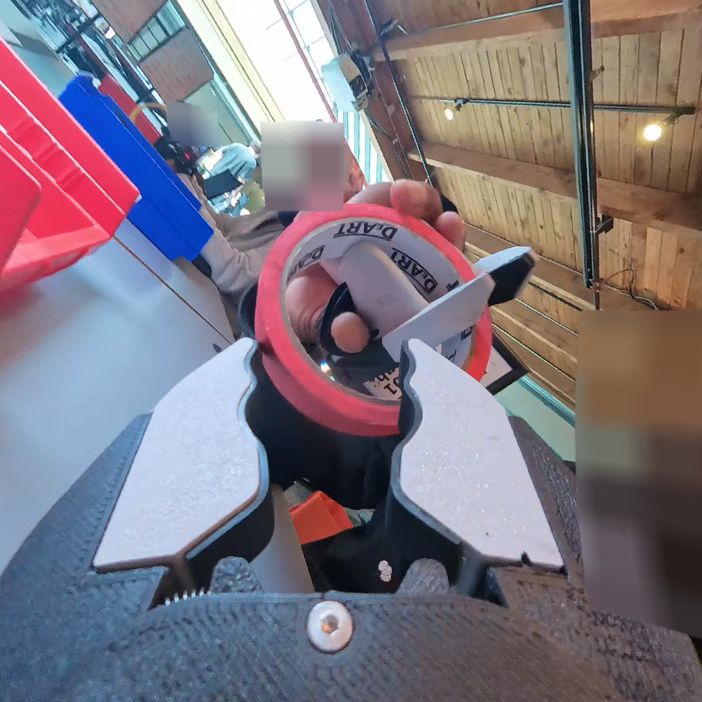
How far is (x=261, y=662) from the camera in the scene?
44mm

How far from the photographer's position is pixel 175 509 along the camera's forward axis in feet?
0.216

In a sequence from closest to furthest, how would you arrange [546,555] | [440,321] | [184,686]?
[184,686], [546,555], [440,321]

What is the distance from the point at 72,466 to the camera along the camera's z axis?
0.695 feet

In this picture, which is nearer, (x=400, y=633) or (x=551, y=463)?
(x=400, y=633)

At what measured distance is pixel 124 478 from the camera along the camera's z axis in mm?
71

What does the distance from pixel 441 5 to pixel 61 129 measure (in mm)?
4481

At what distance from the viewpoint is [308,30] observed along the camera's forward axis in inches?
193.67

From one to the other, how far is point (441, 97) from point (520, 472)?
5.240m

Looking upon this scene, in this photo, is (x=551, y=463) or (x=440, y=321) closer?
(x=551, y=463)

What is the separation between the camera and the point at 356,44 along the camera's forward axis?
451.1cm

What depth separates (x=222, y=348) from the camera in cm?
63.0

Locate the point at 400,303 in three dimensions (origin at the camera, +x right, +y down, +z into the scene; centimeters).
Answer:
(2.1, -2.0, 16.6)

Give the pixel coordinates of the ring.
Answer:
(335, 401)

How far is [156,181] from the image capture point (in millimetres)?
625

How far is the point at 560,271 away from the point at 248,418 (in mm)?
5093

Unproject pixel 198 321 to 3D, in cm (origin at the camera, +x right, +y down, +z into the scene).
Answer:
(-25.3, -4.6, 61.3)

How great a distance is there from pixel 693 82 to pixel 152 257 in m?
3.229

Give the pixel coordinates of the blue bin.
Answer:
[135, 172]
